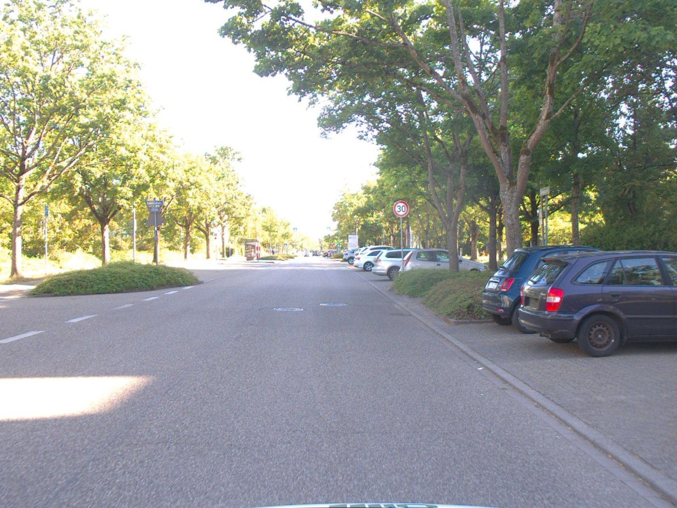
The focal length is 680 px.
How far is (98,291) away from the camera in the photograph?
24446mm

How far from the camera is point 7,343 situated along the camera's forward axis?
11.1 m

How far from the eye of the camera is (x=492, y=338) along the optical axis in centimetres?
1179

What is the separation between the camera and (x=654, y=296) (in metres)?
9.43

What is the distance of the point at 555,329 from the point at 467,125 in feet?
30.2

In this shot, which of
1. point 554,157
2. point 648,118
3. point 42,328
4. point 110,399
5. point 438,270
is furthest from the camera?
point 648,118

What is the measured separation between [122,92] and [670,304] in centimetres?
2238

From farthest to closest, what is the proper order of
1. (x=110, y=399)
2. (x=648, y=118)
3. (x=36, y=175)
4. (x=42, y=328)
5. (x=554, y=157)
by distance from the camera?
(x=36, y=175)
(x=648, y=118)
(x=554, y=157)
(x=42, y=328)
(x=110, y=399)

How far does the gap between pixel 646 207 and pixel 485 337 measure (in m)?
19.8

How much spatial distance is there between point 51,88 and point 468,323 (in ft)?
60.7

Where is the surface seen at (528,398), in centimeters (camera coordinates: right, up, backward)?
(200, -145, -717)

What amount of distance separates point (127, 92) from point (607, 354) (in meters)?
22.2

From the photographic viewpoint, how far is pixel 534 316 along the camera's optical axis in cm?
990

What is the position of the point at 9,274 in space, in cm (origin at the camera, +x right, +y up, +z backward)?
(-1288, -76, -2697)

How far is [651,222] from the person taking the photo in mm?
28451

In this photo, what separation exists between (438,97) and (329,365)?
9871mm

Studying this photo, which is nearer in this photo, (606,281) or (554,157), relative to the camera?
(606,281)

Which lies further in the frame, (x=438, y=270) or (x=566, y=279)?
(x=438, y=270)

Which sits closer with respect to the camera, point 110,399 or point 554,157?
point 110,399

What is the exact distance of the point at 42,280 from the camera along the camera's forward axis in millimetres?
28600

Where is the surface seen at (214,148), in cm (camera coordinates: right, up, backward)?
(-1081, 877, -5979)

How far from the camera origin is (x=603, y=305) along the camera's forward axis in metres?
9.40

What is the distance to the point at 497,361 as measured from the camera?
9.39m
